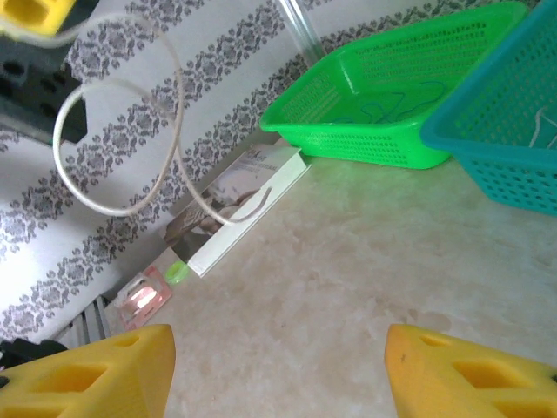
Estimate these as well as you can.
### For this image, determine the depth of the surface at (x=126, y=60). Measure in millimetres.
around 637 mm

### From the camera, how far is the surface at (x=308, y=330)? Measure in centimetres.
around 36.4 cm

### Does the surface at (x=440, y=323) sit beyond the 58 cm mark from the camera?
no

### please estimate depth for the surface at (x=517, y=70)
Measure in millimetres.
around 351 mm

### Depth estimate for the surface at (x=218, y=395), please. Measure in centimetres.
around 36.5 cm

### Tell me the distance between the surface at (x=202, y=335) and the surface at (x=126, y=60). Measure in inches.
around 20.4 in

